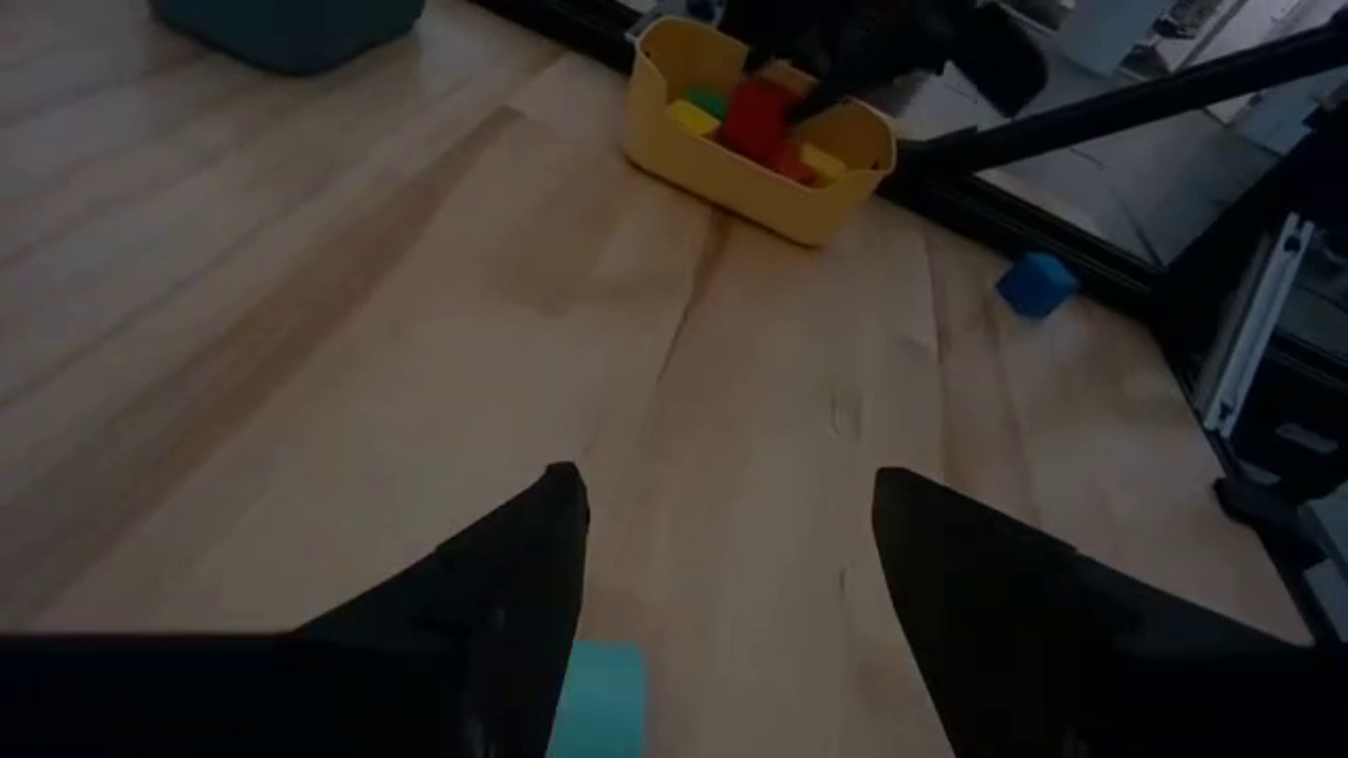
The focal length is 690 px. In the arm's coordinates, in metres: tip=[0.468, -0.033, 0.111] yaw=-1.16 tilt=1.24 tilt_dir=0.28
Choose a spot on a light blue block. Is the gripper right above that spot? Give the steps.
Light blue block: pixel (607, 697)
Where the gripper would land: (590, 723)
Error right in the image ≈ 0.003 m
Error up in the image ≈ 0.006 m
Image right, in the arm's axes = (cos(yaw), sin(yaw)) = (cos(-1.16), sin(-1.16)) = (0.399, -0.917)
Image up, in the arm's axes = (-sin(yaw), cos(yaw)) = (0.917, 0.399)
Move = error right × image right + error up × image up = 0.003 × (0.399, -0.917) + 0.006 × (0.917, 0.399) = (0.007, 0.000) m
New position = tip + move = (0.468, -0.033) + (0.007, 0.000) = (0.475, -0.033) m
Length of the move = √(0.007² + 0.000²) = 0.007 m
Lined up (within 0.02 m)? 0.007 < 0.02, so yes
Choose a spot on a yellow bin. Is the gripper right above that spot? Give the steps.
Yellow bin: pixel (811, 198)
Where the gripper would land: (590, 723)
Error right in the image ≈ 0.082 m
Error up in the image ≈ 0.274 m
Image right, in the arm's axes = (cos(yaw), sin(yaw)) = (cos(-1.16), sin(-1.16)) = (0.399, -0.917)
Image up, in the arm's axes = (-sin(yaw), cos(yaw)) = (0.917, 0.399)
Move = error right × image right + error up × image up = 0.082 × (0.399, -0.917) + 0.274 × (0.917, 0.399) = (0.284, 0.034) m
New position = tip + move = (0.468, -0.033) + (0.284, 0.034) = (0.752, 0.001) m
Length of the move = √(0.284² + 0.034²) = 0.286 m
Lined up (within 0.02 m)? 0.286 ≥ 0.02, so no
